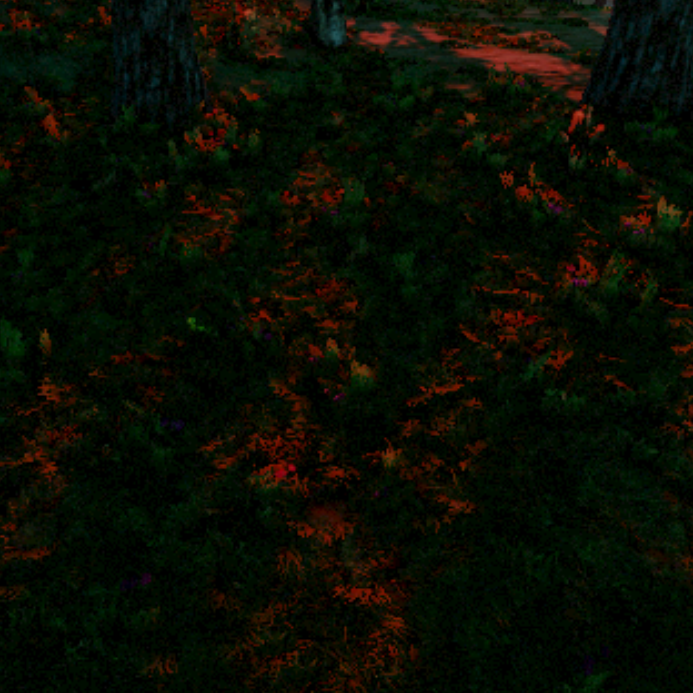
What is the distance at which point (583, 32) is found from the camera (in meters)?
15.5

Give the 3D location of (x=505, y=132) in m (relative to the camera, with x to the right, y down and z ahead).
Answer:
(2.03, -2.77, 8.86)

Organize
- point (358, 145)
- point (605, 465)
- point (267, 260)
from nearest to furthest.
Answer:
point (605, 465) < point (267, 260) < point (358, 145)

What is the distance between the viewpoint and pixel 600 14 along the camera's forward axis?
17984 mm

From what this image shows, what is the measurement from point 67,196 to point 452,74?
6.64 metres

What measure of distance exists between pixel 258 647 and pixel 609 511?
6.81 ft

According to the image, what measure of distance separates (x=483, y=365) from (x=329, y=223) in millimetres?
2360

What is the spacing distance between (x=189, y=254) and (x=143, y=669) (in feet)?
11.5

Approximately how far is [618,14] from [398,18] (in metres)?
8.78

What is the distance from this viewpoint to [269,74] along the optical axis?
1123 cm

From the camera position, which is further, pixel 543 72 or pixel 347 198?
pixel 543 72

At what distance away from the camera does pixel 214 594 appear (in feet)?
12.6

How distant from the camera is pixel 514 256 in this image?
6.37 m

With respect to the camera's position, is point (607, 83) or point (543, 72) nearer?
point (607, 83)

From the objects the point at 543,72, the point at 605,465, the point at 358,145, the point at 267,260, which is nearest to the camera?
the point at 605,465

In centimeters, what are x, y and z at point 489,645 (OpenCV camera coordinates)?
(66, 136, 366)

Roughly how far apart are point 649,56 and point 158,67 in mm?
6145

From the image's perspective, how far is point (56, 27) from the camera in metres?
10.5

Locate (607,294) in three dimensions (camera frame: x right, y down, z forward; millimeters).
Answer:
(2011, -441, 5603)

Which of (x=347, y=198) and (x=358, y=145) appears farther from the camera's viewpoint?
(x=358, y=145)

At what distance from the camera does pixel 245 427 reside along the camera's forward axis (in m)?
4.72

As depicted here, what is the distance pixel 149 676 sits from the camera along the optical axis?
3.46 m

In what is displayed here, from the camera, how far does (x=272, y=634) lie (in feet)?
12.2
